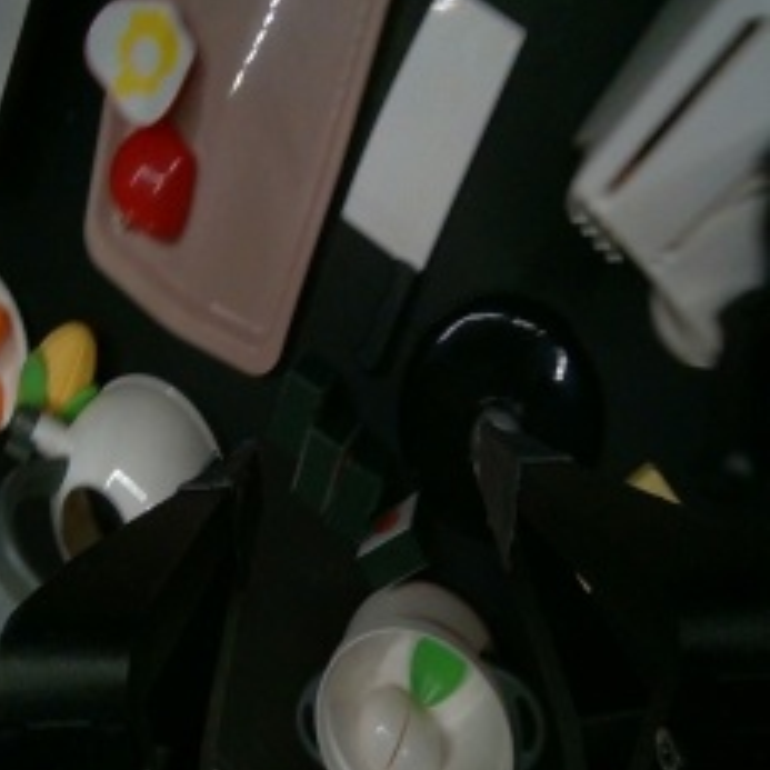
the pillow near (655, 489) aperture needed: can't see any pillow
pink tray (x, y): (251, 155)
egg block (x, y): (145, 51)
